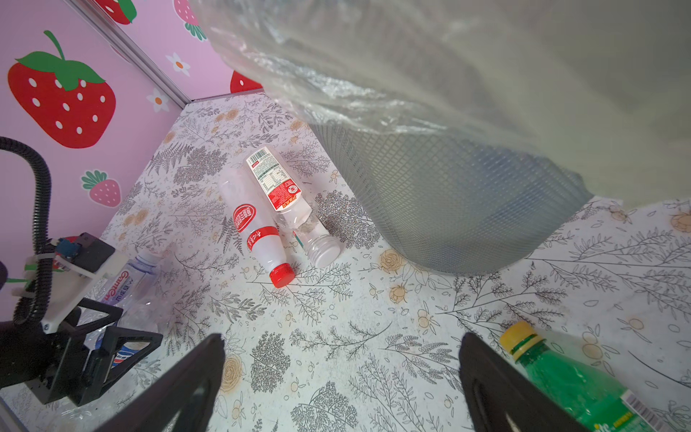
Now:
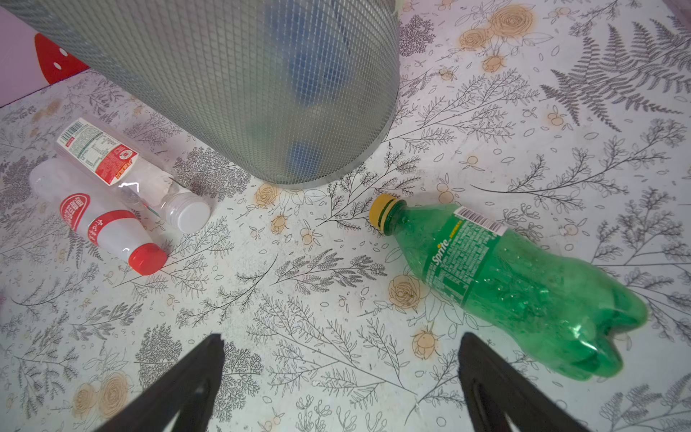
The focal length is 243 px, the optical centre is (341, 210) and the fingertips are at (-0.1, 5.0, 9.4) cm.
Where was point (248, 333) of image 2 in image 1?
[349, 383]
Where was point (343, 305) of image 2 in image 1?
[449, 407]
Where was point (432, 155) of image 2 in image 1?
[582, 296]
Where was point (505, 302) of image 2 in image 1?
out of view
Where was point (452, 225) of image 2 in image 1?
[618, 413]
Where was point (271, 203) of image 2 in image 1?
[394, 271]
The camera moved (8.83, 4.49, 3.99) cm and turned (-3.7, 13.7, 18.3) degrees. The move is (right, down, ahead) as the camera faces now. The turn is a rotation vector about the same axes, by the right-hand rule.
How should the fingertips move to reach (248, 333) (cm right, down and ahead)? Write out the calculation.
Same point in image 1: (349, 383)
Lens distortion: small
With the camera's turn undone = (349, 383) rotated by (3.7, -13.7, -18.3) degrees = (342, 358)
Parallax in x = 342 - 248 = 94 px
Pixels from centre = 342 - 341 = 1 px
Depth = (focal length * move right - pixels from centre * move ahead) / parallax = (243 * 8.83 - 1 * 3.99) / 94 = (2145.69 - 3.99) / 94 = 2141.7 / 94 = 22.8 cm
Right of the camera ≈ -8.8 cm
Down from the camera ≈ 10.9 cm
Offset = (right, down, depth) - fingertips = (-8.8, 10.9, 22.8) - (-0.1, 5.0, 9.4) = (-8.7, 5.9, 13.4) cm
Is that point where the fingertips would close? no
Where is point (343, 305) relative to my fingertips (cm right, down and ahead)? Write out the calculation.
Same point in image 1: (449, 407)
Lens distortion: small
With the camera's turn undone = (449, 407) rotated by (3.7, -13.7, -18.3) degrees = (428, 337)
Parallax in x = 428 - 343 = 85 px
Pixels from centre = 428 - 341 = 87 px
Depth = (focal length * move right - pixels from centre * move ahead) / parallax = (243 * 8.83 - 87 * 3.99) / 85 = (2145.69 - 347.13) / 85 = 1798.56 / 85 = 21.2 cm
Right of the camera ≈ 0.2 cm
Down from the camera ≈ 7.8 cm
Offset = (right, down, depth) - fingertips = (0.2, 7.8, 21.2) - (-0.1, 5.0, 9.4) = (0.3, 2.8, 11.8) cm
Is that point where the fingertips would close? no
